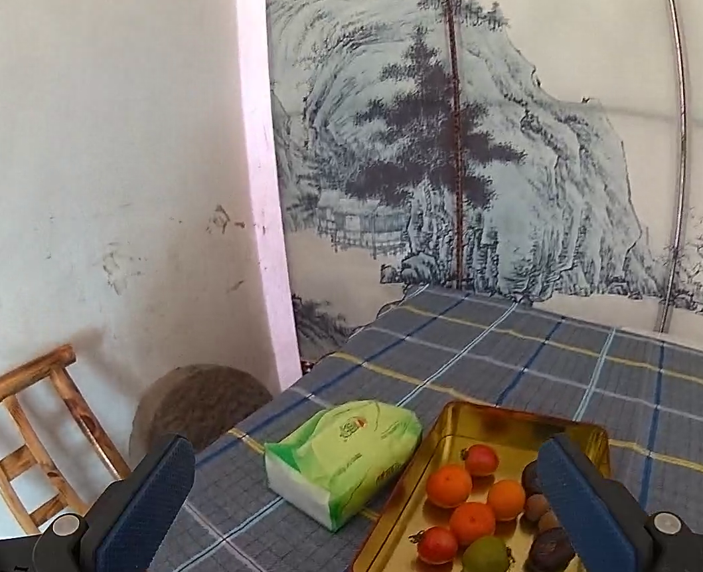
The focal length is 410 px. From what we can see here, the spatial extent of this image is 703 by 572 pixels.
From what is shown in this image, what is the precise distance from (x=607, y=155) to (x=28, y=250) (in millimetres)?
1173

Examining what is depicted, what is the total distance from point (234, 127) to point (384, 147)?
1.408 feet

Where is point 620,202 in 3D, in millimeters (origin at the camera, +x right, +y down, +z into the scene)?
(549, -183, 700)

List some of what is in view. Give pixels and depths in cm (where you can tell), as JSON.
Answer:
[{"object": "green tissue pack", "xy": [346, 460], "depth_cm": 32.7}, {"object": "painted folding screen", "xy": [568, 133], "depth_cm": 70.9}, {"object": "wooden chair", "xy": [18, 464]}, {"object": "round woven stool", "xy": [200, 408], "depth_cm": 91.0}, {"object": "green fruit", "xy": [485, 559], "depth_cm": 23.8}]

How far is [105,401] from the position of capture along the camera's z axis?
79.8 centimetres

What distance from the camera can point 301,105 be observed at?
0.971 metres

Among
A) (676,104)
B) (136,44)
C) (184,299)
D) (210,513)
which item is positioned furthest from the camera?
(184,299)

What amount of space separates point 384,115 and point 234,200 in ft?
1.537

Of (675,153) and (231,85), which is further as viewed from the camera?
(231,85)

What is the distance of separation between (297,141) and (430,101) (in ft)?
1.197

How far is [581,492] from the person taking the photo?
0.245 feet

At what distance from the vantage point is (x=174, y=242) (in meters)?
0.936

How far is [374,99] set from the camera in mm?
878

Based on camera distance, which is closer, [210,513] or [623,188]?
[210,513]

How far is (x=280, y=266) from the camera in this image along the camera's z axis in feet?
3.840

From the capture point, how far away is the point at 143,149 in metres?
0.821

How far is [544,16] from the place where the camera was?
642 mm

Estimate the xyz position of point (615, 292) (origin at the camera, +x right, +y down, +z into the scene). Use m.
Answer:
(0.569, 0.004, 0.755)
